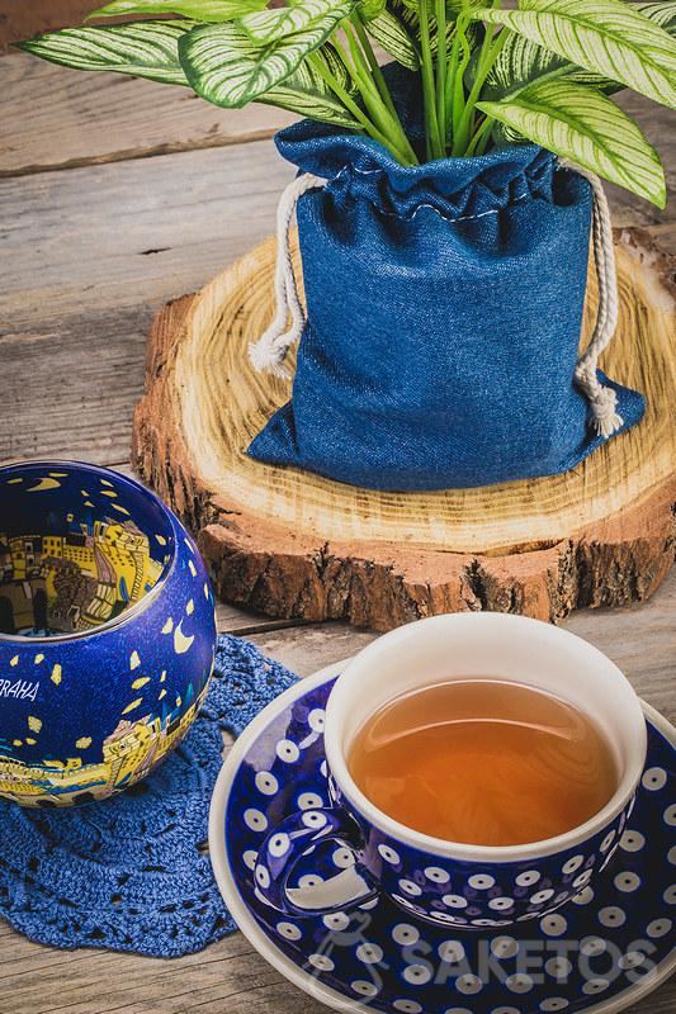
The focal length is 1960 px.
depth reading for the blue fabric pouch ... 668 mm
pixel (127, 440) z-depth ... 769 mm
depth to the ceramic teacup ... 520 mm
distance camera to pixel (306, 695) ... 610 mm
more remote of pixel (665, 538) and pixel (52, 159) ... pixel (52, 159)
